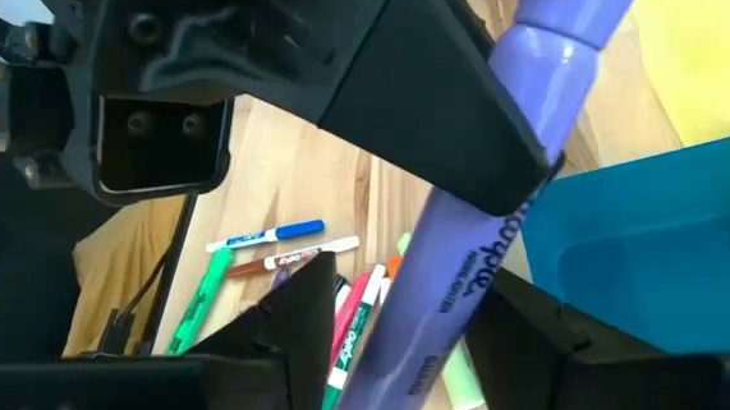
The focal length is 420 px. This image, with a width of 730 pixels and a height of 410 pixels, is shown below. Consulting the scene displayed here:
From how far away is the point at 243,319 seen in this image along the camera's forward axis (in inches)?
2.72

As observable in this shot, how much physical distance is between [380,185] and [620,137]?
181mm

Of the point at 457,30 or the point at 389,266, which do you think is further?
the point at 389,266

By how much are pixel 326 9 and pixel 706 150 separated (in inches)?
8.09

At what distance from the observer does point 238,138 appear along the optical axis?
50.2 cm

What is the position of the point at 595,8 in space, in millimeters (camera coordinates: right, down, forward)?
(35, -30, 63)

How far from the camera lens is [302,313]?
7.1 cm

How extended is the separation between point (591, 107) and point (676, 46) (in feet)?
0.232

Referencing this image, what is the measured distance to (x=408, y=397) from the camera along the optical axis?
8.9cm

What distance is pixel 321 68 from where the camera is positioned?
7.4cm

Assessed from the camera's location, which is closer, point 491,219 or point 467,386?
point 491,219

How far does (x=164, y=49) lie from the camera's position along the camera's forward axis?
0.260 feet

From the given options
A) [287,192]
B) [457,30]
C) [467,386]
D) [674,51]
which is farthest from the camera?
[287,192]

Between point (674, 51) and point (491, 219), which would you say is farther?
point (674, 51)

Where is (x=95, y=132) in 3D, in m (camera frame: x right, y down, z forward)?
(-0.073, -0.020, 0.110)

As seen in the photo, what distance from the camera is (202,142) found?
0.444 ft

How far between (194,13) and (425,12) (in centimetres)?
4.5

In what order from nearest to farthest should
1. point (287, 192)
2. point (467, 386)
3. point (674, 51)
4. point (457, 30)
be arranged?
point (457, 30) → point (467, 386) → point (674, 51) → point (287, 192)

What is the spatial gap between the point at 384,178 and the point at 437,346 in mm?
281

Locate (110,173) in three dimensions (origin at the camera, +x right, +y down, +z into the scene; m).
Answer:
(-0.072, -0.009, 0.116)

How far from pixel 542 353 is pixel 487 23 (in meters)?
0.393

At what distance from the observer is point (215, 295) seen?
0.387 metres

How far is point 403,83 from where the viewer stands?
0.226 feet
